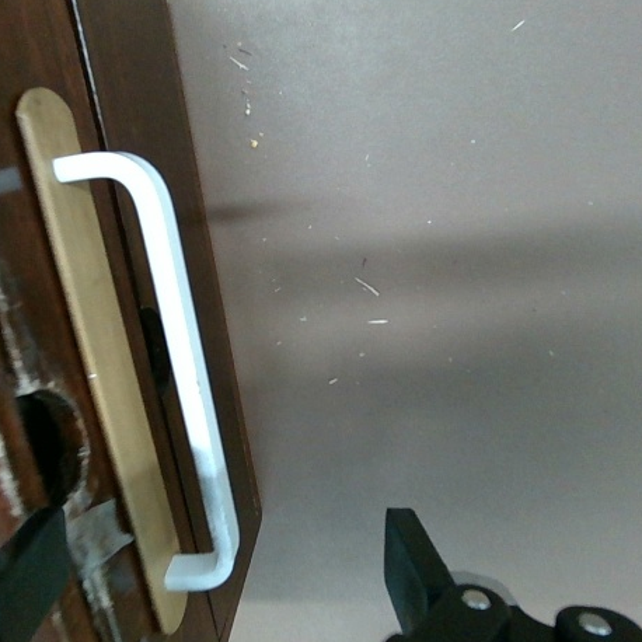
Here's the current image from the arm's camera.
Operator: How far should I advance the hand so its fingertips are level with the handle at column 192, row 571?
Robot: about 3.7 cm
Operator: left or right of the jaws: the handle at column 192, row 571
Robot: left
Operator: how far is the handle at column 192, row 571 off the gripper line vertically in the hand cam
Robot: down by 3.4 cm
